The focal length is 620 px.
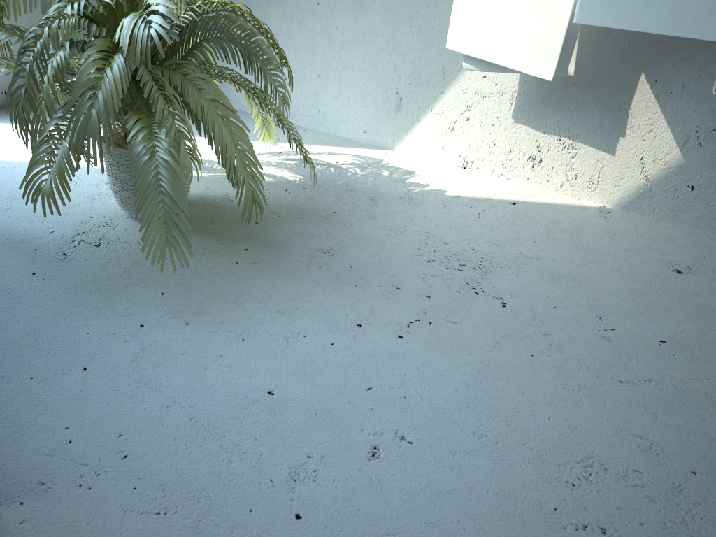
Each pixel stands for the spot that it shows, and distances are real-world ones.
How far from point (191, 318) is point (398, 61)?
146cm

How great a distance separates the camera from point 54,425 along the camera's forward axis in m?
1.35

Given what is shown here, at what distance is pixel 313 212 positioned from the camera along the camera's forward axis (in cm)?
223

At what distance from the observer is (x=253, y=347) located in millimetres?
1586

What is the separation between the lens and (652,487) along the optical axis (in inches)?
49.0

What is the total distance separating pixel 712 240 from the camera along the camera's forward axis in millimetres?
2121

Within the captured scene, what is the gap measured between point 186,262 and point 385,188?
1.00m

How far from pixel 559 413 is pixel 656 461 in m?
0.21

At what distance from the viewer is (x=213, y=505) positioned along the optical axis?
119 cm

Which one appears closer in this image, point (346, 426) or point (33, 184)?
point (346, 426)

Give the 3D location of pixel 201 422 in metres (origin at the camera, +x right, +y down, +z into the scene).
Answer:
(-0.34, 0.34, 1.37)

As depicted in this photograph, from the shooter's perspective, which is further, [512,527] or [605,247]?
[605,247]

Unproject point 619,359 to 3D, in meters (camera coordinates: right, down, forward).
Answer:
(0.67, 0.23, 1.58)

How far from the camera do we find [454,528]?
3.79ft

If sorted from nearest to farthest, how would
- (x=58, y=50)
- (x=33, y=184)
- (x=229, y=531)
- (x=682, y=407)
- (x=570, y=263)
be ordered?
(x=229, y=531), (x=682, y=407), (x=33, y=184), (x=58, y=50), (x=570, y=263)

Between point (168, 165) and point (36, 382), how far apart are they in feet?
2.03

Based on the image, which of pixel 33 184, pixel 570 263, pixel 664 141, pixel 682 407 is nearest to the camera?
pixel 682 407

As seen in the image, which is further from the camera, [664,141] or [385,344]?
[664,141]

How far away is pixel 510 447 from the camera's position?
1.32 metres

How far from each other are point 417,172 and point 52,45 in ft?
4.67

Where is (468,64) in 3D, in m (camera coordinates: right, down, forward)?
(0.40, -0.73, 2.22)

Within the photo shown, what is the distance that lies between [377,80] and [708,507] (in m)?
2.01

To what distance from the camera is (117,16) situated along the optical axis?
5.98 feet
